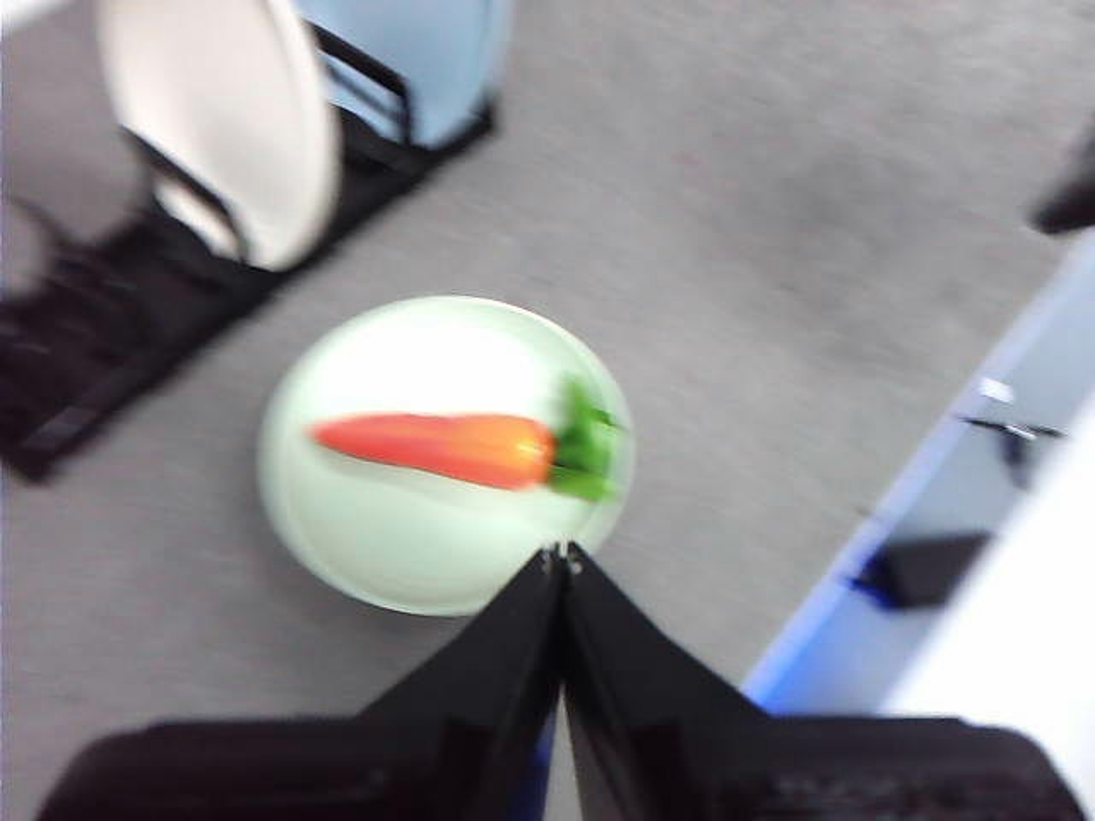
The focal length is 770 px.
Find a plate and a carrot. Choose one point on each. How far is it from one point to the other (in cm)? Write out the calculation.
Plate: pixel (408, 539), depth ≈ 42.6 cm
Carrot: pixel (503, 452), depth ≈ 42.6 cm
Difference across the image ≈ 7.1 cm
Depth difference = 42.6 − 42.6 = 0.0 cm
Distance = √(difference across the image² + depth difference²) = √(7.1² + 0.0²) = 7.1 cm
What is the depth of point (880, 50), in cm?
63.4
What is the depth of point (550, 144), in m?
0.59
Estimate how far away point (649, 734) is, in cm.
6.7
